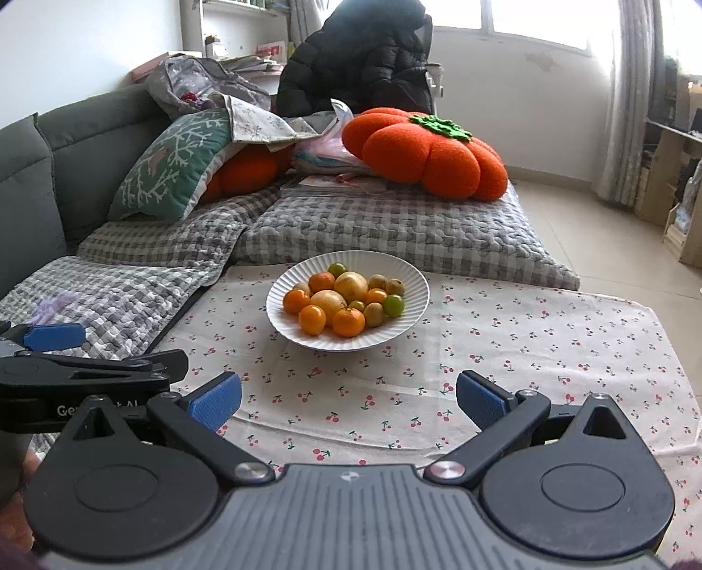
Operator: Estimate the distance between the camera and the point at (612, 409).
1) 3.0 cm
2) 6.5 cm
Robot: 2) 6.5 cm
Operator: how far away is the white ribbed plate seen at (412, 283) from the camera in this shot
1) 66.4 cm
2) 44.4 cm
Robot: 2) 44.4 cm
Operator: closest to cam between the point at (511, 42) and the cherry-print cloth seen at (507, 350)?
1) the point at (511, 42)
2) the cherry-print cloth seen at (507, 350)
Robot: 2) the cherry-print cloth seen at (507, 350)
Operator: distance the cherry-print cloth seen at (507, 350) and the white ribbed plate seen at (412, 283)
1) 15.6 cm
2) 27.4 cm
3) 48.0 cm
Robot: 1) 15.6 cm
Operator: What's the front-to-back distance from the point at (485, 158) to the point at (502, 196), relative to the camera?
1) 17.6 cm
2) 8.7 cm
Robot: 2) 8.7 cm
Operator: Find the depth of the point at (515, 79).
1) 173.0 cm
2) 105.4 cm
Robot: 1) 173.0 cm
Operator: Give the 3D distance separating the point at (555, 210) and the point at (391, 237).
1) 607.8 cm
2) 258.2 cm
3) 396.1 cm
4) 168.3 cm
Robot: 4) 168.3 cm
